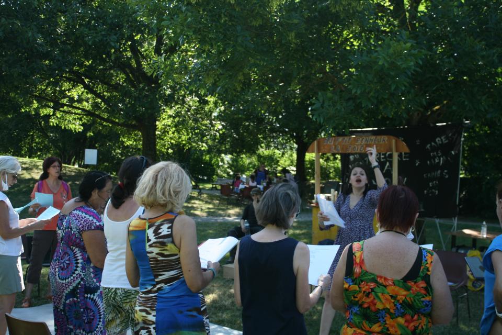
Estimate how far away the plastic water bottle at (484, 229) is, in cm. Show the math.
Edges: (484, 221), (483, 237)
Real size: about 26.9 cm
Size in pixels = sqrt((484 - 483)^2 + (237 - 221)^2) = 16 px
Focal length: about 480 px
Distance from the camera = focal length * real size / size in pixels = 480 * 26.9 / 16 = 807.0 cm
